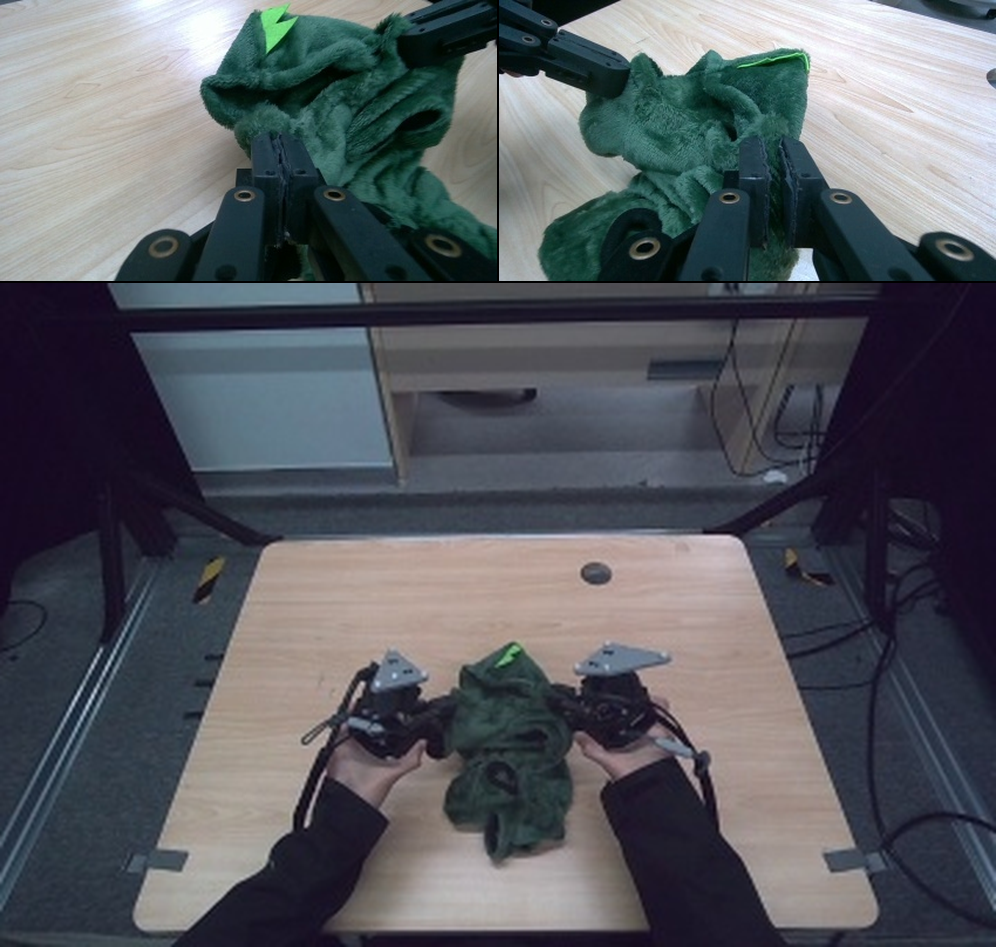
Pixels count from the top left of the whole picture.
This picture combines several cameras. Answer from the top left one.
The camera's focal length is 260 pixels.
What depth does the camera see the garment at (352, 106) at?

15.2 cm.

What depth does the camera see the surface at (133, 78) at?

25.3 cm.

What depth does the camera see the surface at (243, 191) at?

7.2 cm.

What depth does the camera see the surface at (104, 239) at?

16.9 cm.

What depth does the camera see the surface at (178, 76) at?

26.0 cm.

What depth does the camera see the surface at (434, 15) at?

14.5 cm.

